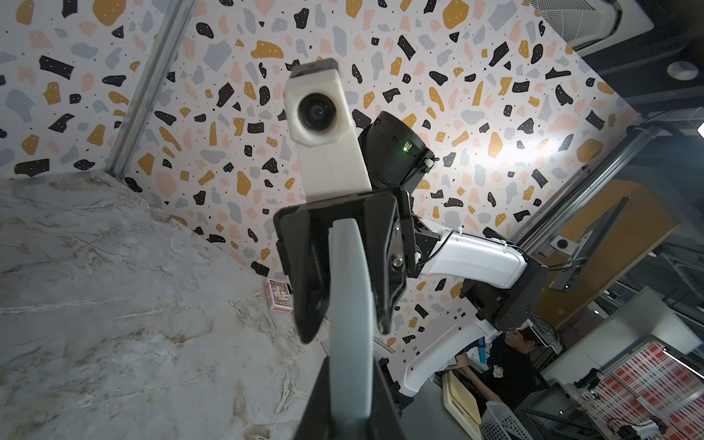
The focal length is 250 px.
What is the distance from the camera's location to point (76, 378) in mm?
305

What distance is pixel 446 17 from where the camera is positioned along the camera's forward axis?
0.612m

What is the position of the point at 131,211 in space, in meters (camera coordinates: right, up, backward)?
(-0.493, 0.046, -0.563)

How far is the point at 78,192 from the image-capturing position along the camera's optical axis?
1.673 ft

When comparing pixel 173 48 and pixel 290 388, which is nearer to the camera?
pixel 290 388

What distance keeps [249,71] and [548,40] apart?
764 millimetres

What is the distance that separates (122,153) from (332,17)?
2.006ft

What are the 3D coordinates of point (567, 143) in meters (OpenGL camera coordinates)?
(0.612, 0.231, -0.686)

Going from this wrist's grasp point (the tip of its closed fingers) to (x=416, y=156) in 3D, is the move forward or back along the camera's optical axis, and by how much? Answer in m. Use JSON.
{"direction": "forward", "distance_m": 0.139}

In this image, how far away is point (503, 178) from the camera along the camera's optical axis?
0.713 m

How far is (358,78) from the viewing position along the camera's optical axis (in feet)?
2.088

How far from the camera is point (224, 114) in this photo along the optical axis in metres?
0.636

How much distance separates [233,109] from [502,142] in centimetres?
73.1

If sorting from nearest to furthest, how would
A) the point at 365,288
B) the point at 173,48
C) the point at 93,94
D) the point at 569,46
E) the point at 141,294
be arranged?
the point at 365,288, the point at 141,294, the point at 93,94, the point at 173,48, the point at 569,46

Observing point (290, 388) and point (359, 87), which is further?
point (359, 87)

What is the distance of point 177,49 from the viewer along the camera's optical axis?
583 mm

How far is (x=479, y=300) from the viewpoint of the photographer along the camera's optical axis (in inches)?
16.37

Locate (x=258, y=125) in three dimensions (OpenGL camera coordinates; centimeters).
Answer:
(-23.4, 26.2, -65.0)

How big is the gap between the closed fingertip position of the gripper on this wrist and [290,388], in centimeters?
47.0

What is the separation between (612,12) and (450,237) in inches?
98.47

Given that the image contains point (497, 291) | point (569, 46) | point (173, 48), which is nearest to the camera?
point (497, 291)

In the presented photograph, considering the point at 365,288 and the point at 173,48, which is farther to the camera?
the point at 173,48

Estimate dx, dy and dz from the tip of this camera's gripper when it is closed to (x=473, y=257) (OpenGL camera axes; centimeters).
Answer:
(16.7, 1.9, -23.1)

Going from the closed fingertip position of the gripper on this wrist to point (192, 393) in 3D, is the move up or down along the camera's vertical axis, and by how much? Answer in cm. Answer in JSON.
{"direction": "down", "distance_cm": 17.6}

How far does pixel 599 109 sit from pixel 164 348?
3.651ft

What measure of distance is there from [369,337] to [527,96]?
33.35 inches

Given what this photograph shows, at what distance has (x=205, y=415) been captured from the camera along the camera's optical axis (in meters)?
0.360
